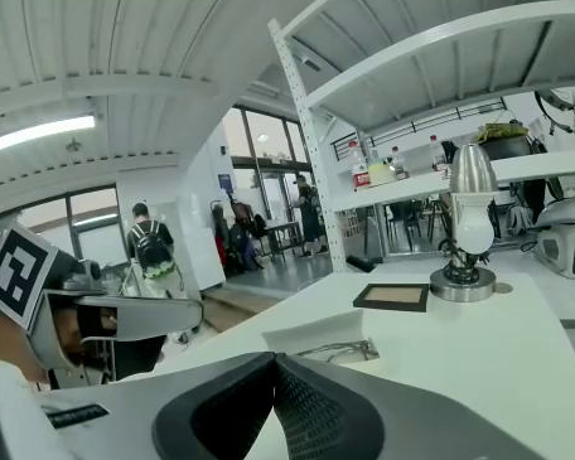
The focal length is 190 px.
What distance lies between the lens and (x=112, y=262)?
2535 millimetres

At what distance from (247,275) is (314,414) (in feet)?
10.871

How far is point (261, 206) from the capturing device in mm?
4581

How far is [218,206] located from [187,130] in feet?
4.609

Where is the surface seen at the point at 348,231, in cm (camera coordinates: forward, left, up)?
(466.6, -152.7, -1.4)

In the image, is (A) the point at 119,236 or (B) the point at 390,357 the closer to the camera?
(B) the point at 390,357

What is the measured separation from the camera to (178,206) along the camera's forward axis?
3007mm

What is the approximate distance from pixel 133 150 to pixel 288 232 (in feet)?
11.599

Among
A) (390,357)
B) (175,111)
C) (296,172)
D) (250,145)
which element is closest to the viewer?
(390,357)

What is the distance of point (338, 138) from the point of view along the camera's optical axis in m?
6.120

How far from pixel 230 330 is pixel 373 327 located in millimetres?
307

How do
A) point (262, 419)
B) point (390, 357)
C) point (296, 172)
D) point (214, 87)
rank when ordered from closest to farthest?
point (262, 419)
point (390, 357)
point (214, 87)
point (296, 172)

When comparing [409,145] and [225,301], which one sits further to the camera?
[409,145]

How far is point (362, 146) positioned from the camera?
109.5 centimetres

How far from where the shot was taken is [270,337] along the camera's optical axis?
255mm

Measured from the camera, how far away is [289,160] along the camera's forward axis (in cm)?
536.9

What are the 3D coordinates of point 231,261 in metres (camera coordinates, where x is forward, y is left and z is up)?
(3.522, 1.082, -0.596)

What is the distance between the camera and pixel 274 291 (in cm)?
212.5

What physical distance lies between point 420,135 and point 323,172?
5.597 meters

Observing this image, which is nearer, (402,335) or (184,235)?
(402,335)

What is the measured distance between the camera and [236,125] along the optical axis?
14.801ft

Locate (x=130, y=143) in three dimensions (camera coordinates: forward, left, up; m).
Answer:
(2.361, 2.402, 1.442)

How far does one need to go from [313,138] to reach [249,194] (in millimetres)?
3880
